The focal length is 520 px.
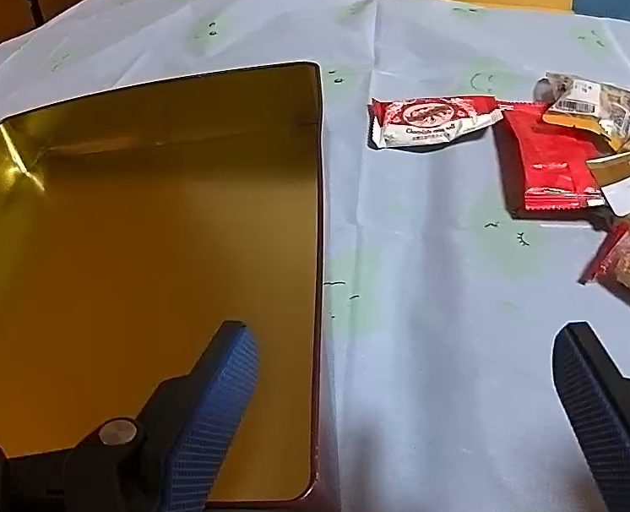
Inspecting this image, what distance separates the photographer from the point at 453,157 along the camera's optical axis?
318mm

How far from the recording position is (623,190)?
25.2 centimetres

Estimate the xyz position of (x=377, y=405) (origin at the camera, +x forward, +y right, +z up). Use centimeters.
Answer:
(21.9, 2.6, -6.6)

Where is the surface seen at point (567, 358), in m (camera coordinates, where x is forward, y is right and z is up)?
(0.099, 0.052, -0.023)

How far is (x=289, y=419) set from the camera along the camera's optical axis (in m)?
0.22

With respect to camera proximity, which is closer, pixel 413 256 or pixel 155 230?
pixel 413 256

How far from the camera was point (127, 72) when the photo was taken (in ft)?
1.50

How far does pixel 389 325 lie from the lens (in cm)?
24.5

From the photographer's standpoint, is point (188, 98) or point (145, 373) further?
point (188, 98)

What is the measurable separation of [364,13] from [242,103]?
0.20 meters

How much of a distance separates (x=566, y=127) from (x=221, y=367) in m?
0.28

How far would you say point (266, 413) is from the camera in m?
0.23

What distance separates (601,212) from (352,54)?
0.816 ft

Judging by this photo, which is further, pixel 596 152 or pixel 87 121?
pixel 87 121

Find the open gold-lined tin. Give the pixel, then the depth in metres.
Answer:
[95, 273], 0.297 metres

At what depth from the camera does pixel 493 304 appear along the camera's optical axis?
244mm

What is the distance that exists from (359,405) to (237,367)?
0.414 feet

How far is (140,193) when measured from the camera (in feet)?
1.11
